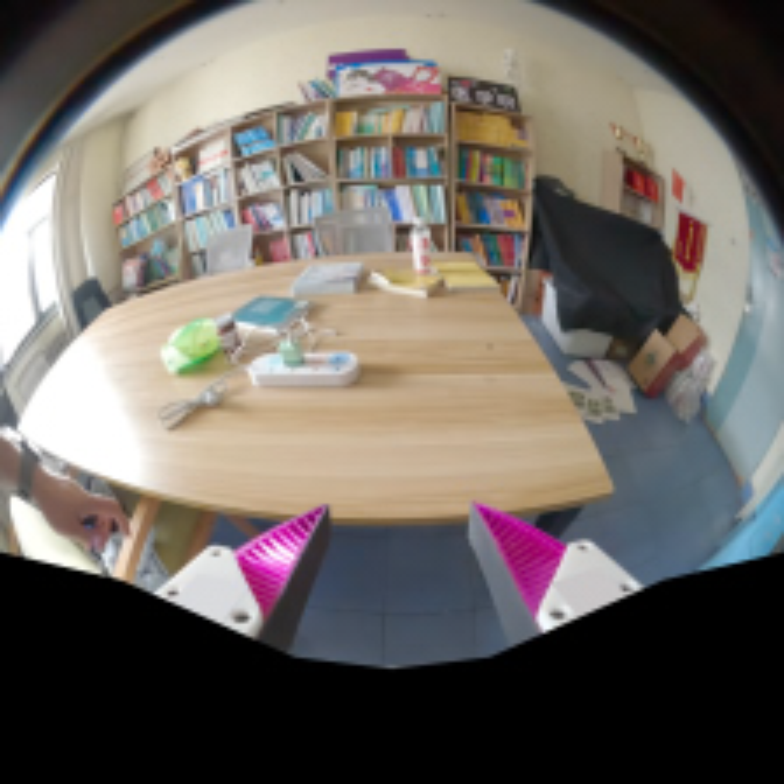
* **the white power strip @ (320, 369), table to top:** 3.3 cm.
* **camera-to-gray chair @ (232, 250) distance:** 197.8 cm.
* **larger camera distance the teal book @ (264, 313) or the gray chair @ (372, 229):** The gray chair.
